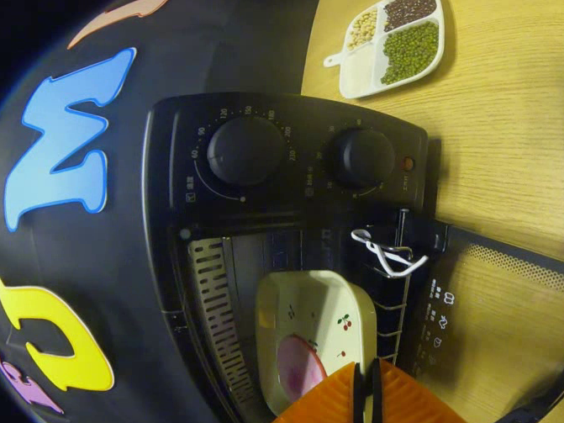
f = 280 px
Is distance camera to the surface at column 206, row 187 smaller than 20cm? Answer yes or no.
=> yes
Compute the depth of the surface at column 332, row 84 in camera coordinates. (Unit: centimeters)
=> I'd say 32cm.
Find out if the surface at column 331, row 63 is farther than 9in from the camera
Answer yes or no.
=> yes
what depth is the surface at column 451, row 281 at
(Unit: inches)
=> 5in or so.
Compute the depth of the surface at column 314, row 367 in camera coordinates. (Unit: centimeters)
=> Somewhere near 16cm.
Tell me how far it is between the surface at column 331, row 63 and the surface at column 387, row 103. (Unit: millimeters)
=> Looks like 127mm.
